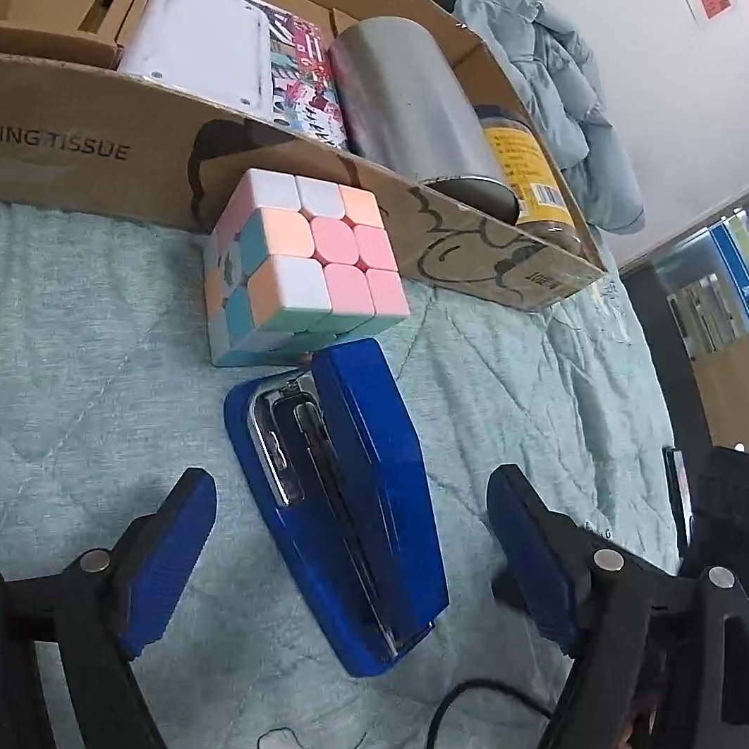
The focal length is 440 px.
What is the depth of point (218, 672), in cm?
13.1
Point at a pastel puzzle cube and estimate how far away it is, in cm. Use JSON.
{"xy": [300, 264], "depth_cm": 15.6}
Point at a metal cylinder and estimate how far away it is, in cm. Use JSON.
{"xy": [410, 117], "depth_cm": 22.3}
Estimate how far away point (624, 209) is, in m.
0.636
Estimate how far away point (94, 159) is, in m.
0.141
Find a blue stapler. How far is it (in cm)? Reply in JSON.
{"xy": [304, 470], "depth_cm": 17.3}
